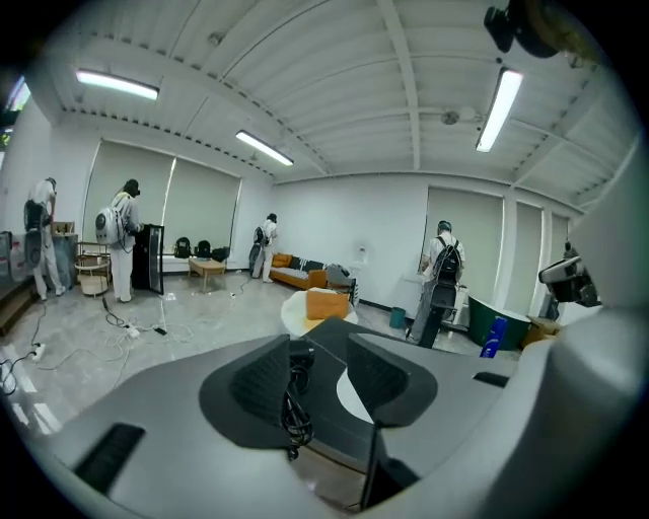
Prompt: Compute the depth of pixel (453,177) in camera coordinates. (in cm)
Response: 224.6 cm

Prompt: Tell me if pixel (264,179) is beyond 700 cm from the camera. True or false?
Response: false

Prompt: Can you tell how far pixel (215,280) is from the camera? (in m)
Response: 2.985 m

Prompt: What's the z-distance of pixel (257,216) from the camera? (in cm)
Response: 433.5 cm

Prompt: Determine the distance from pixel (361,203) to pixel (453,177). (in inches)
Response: 78.7 in

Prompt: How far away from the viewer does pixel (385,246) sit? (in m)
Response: 2.949 m

